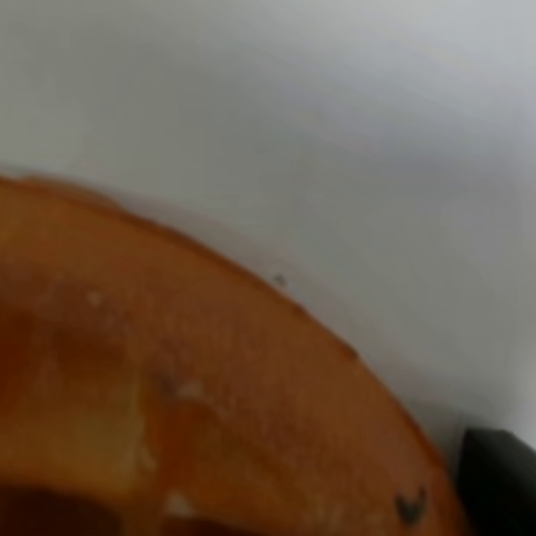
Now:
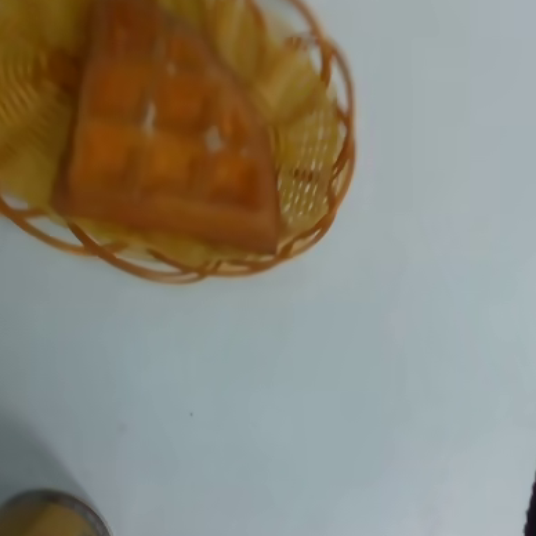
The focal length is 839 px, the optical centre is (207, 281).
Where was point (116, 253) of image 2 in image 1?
out of view
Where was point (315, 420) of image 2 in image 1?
out of view
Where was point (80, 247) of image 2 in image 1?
out of view
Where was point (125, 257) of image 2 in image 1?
out of view
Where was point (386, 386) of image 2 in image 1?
out of view
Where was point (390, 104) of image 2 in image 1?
out of view
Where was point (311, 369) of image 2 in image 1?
out of view
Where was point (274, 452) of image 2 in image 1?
out of view
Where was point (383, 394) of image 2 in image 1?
out of view
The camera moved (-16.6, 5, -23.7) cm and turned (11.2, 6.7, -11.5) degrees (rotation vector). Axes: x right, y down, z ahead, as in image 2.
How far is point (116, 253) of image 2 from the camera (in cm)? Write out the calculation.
In image 1: out of view, so can't triangulate
Estimated depth: about 35.1 cm
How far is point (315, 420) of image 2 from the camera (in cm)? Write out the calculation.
In image 1: out of view, so can't triangulate
Estimated depth: about 35.6 cm
